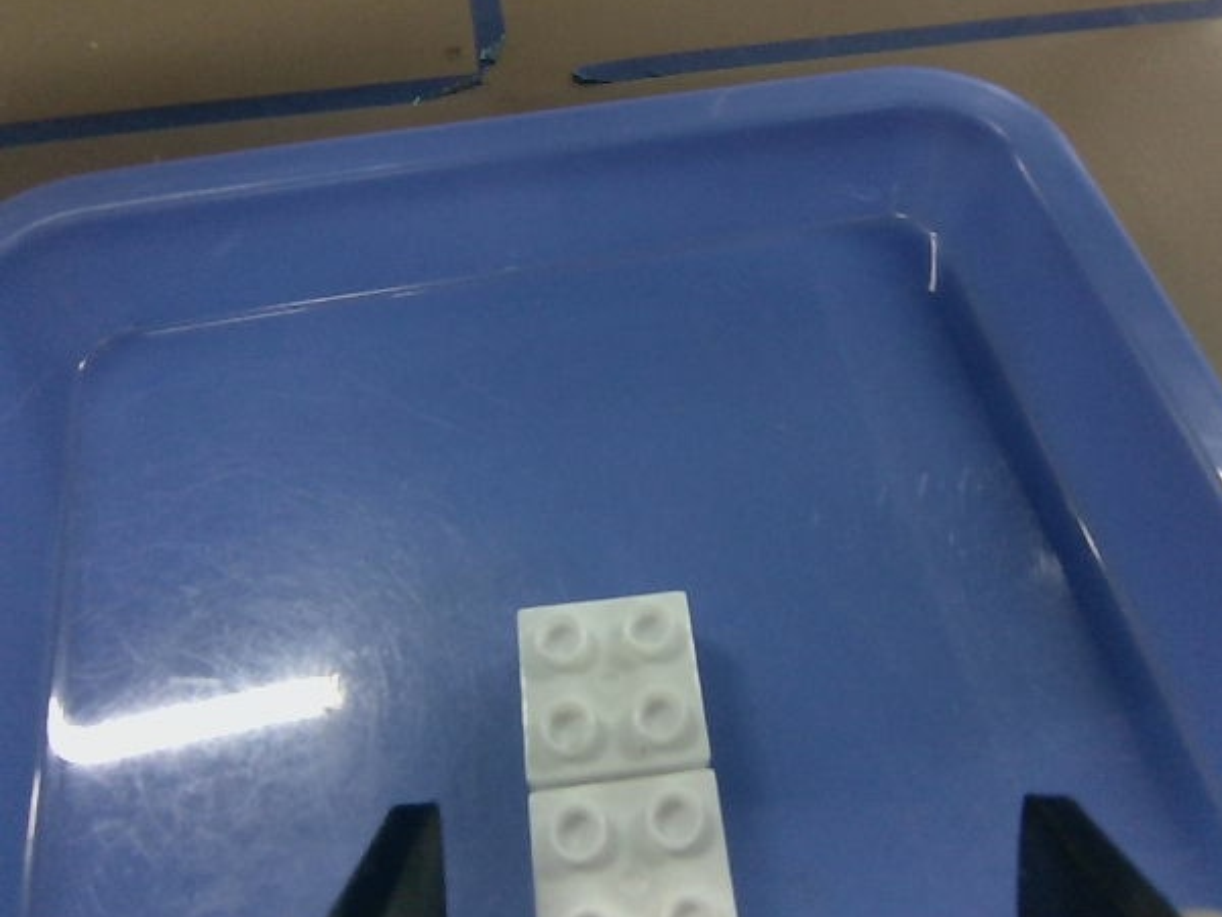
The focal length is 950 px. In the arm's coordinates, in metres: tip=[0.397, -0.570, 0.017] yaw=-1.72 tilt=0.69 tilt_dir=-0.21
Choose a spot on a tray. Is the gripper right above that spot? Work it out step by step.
Tray: at (821, 357)
Going straight down, the gripper lands at: (725, 822)
Gap right in the image: about 0.031 m
Gap up in the image: about 0.112 m
Image right, in the arm's axes = (cos(yaw), sin(yaw)) = (cos(-1.72), sin(-1.72)) = (-0.149, -0.989)
Image up, in the arm's axes = (-sin(yaw), cos(yaw)) = (0.989, -0.149)
Move = gap right * image right + gap up * image up = 0.031 * (-0.149, -0.989) + 0.112 * (0.989, -0.149) = (0.106, -0.047) m
Target = tip + move = (0.397, -0.570) + (0.106, -0.047) = (0.503, -0.617) m
Distance to move = sqrt(0.106^2 + (-0.047)^2) = 0.116 m
Lined up (within 0.02 m)? 0.116 >= 0.02, so no
